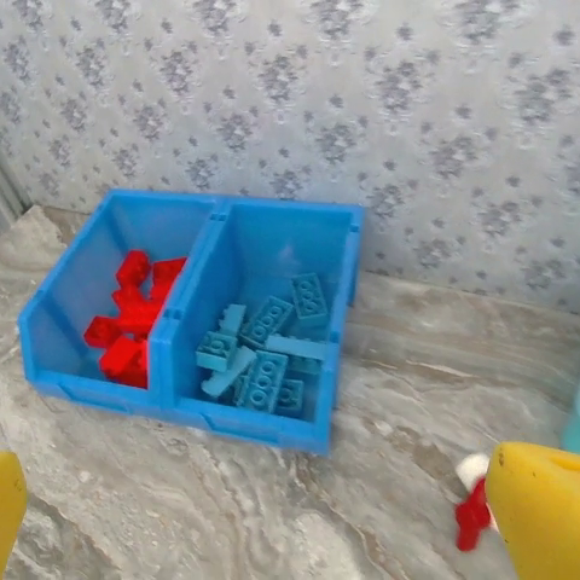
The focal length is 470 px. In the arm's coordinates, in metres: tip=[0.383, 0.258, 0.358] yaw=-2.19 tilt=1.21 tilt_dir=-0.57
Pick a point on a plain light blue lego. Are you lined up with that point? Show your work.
Plain light blue lego: at (215, 353)
Where the gripper would land, going straight down: below the image
Gap right in the image: about -0.072 m
Gap up in the image: about 0.239 m
Image right, in the arm's axes = (cos(yaw), sin(yaw)) = (cos(-2.19), sin(-2.19)) = (-0.580, -0.814)
Image up, in the arm's axes = (-sin(yaw), cos(yaw)) = (0.814, -0.580)
Move = gap right * image right + gap up * image up = -0.072 * (-0.580, -0.814) + 0.239 * (0.814, -0.580) = (0.236, -0.080) m
Goal = tip + move = (0.383, 0.258) + (0.236, -0.080) = (0.619, 0.178) m
Distance to move = sqrt(0.236^2 + (-0.080)^2) = 0.249 m
Lined up (within 0.02 m)? 0.249 >= 0.02, so no
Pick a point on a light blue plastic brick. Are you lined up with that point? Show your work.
Light blue plastic brick: at (309, 301)
Where the gripper would land, going straight down: below the image
Gap right in the image: about 0.027 m
Gap up in the image: about 0.322 m
Image right, in the arm's axes = (cos(yaw), sin(yaw)) = (cos(-2.19), sin(-2.19)) = (-0.580, -0.814)
Image up, in the arm's axes = (-sin(yaw), cos(yaw)) = (0.814, -0.580)
Move = gap right * image right + gap up * image up = 0.027 * (-0.580, -0.814) + 0.322 * (0.814, -0.580) = (0.246, -0.209) m
Goal = tip + move = (0.383, 0.258) + (0.246, -0.209) = (0.629, 0.049) m
Distance to move = sqrt(0.246^2 + (-0.209)^2) = 0.323 m
Lined up (within 0.02 m)? 0.323 >= 0.02, so no
